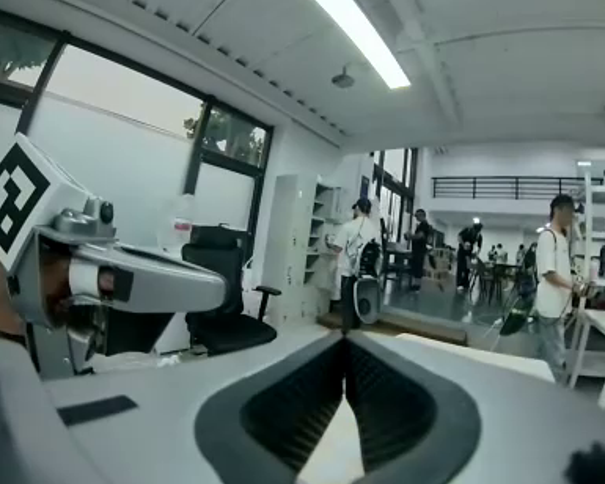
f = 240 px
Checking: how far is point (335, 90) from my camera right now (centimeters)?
246.9 cm
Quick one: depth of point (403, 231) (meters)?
4.266 m
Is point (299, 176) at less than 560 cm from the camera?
Yep
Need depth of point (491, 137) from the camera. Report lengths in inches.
85.7 in
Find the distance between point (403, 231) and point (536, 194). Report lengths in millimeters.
2740 mm
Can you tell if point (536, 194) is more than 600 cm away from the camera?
Nope
